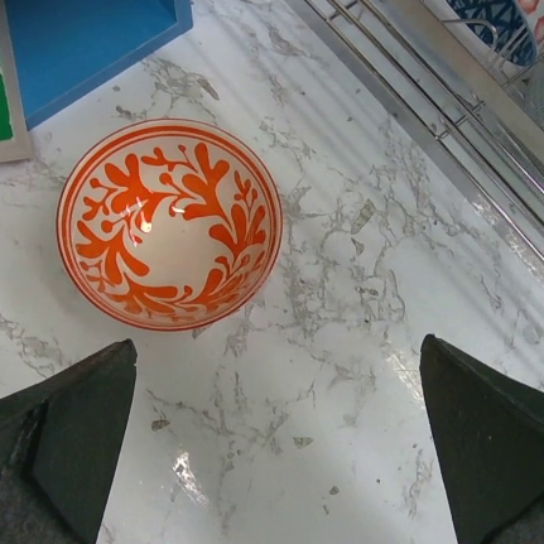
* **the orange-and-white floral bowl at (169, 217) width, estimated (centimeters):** 11.4
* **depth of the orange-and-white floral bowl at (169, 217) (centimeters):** 30.0
